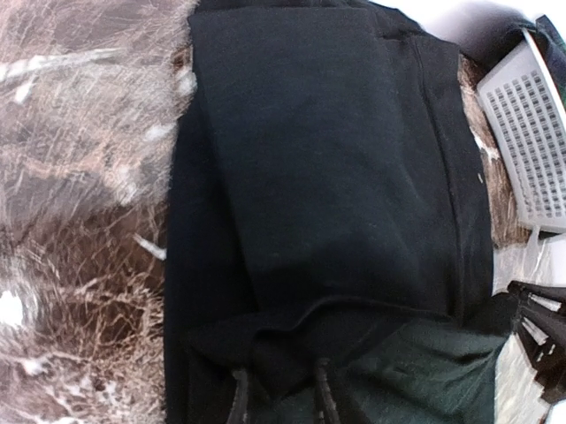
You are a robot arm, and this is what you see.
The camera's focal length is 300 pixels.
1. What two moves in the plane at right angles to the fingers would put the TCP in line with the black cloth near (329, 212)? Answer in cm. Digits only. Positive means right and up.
[2.1, 3.5]
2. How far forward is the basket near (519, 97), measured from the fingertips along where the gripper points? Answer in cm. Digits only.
22.0
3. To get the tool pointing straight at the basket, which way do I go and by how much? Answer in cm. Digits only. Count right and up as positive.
[27.4, 10.6]
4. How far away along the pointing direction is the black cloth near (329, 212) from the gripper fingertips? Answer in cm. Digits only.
5.6
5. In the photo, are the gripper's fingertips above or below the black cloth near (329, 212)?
below
